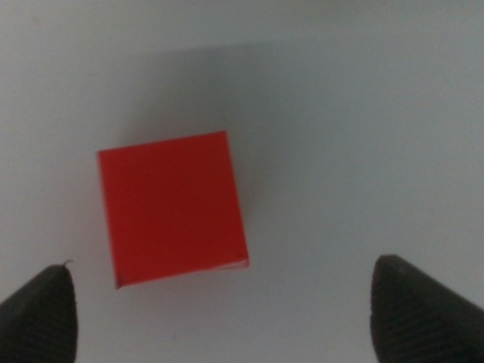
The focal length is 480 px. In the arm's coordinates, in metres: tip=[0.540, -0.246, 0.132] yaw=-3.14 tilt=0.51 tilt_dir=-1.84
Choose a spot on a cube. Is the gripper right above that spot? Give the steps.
Cube: pixel (173, 209)
Where the gripper would land: (200, 269)
Offset right in the picture ≈ -0.009 m
Offset up in the picture ≈ 0.022 m
Picture right, in the arm's axes = (cos(yaw), sin(yaw)) = (cos(-3.14), sin(-3.14)) = (-1.000, -0.002)
Picture up, in the arm's axes = (-sin(yaw), cos(yaw)) = (0.002, -1.000)
Move = offset right × picture right + offset up × picture up = -0.009 × (-1.000, -0.002) + 0.022 × (0.002, -1.000) = (0.009, -0.022) m
Target = tip + move = (0.540, -0.246) + (0.009, -0.022) = (0.549, -0.268) m
Length of the move = √(0.009² + (-0.022)²) = 0.024 m
Lined up (within 0.02 m)? 0.024 ≥ 0.02, so no
